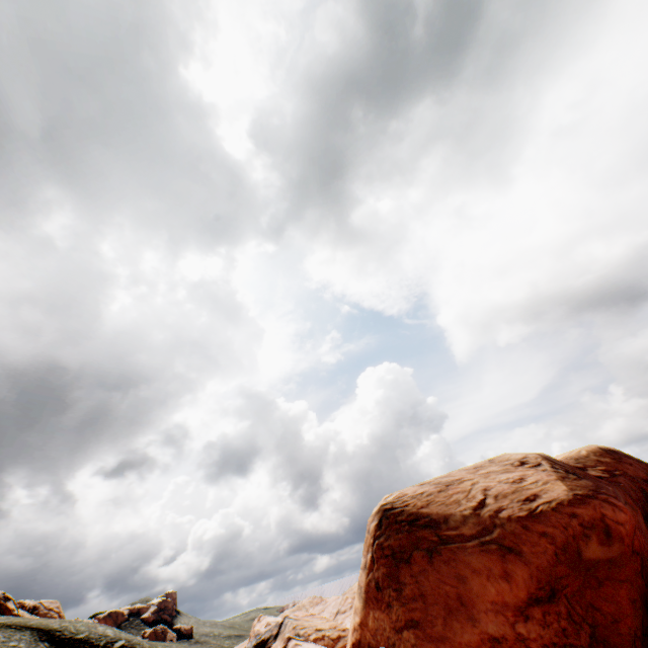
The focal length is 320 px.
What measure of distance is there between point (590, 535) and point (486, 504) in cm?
309

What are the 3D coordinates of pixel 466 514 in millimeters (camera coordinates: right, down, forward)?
(5293, 7101, 12055)

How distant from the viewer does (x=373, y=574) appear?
40.8 feet

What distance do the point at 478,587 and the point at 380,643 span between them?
4390 millimetres

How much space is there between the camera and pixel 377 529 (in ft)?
42.8

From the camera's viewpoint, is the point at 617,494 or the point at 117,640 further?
the point at 117,640

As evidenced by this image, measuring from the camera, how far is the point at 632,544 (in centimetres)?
1125

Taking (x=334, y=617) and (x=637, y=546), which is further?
(x=334, y=617)

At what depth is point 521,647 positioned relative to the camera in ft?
30.6

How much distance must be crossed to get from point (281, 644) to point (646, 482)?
20.0 m

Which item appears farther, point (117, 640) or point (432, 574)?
point (117, 640)

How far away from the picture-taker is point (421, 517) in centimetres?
1253

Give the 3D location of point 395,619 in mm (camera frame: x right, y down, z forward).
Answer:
(2449, 10127, 11117)

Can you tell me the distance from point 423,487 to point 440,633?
544 centimetres

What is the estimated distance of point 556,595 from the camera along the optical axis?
10.2 metres

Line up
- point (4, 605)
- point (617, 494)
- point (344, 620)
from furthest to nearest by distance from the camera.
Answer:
point (4, 605)
point (344, 620)
point (617, 494)

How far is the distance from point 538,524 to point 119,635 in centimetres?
5524

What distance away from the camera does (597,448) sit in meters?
19.7

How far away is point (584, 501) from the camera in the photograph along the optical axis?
36.6 ft

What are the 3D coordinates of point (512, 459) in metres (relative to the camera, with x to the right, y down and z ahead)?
(9.68, 6.93, 16.61)

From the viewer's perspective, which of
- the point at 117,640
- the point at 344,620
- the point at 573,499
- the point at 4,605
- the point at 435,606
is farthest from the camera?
the point at 4,605

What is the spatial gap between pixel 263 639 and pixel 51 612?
79020mm

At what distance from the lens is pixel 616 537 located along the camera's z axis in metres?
10.7
